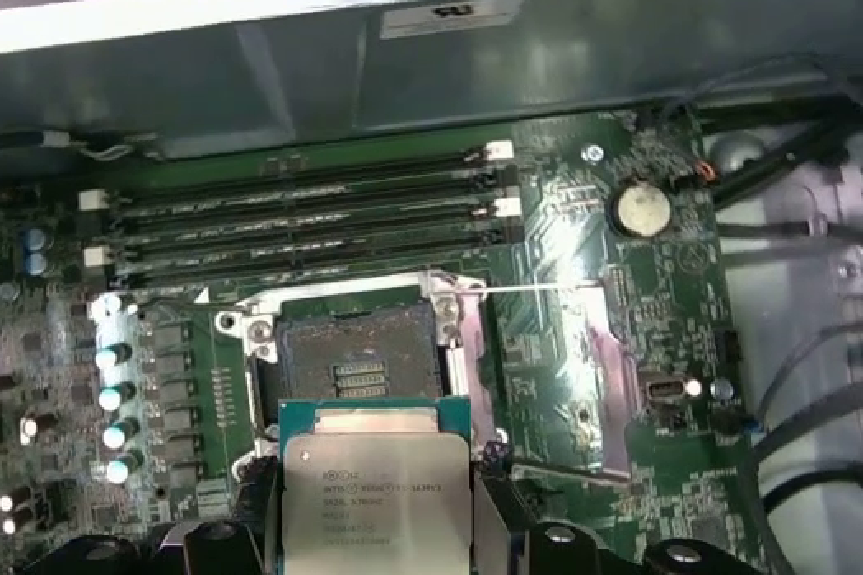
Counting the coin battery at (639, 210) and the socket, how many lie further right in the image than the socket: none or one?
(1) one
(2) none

(1)

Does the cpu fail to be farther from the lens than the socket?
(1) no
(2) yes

(2)

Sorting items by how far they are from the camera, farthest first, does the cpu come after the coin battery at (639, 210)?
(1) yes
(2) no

(1)

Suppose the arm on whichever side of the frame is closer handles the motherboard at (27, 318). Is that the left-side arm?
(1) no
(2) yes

(2)

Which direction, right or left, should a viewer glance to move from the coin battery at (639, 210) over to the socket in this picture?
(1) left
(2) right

(1)

